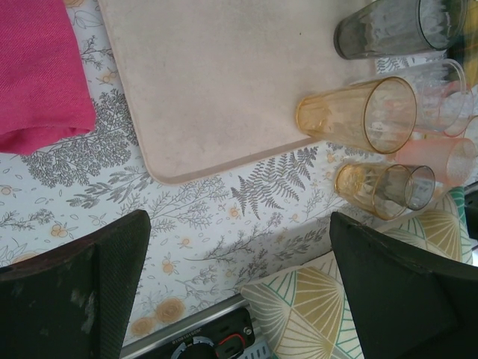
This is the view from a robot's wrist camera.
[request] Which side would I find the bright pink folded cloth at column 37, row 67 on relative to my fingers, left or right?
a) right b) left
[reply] b
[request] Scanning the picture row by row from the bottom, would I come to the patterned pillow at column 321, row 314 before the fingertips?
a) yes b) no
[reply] a
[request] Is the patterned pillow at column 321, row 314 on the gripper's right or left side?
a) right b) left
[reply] a
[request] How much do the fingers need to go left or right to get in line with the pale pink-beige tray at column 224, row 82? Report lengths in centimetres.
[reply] 2.0 centimetres left
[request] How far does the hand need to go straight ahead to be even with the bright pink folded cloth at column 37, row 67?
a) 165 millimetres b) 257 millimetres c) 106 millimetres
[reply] a
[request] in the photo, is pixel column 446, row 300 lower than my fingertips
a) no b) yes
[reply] b
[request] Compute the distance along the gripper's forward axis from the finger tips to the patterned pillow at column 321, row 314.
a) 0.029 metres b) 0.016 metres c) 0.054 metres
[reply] a
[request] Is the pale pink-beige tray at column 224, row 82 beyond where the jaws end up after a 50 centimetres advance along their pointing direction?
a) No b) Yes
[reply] a
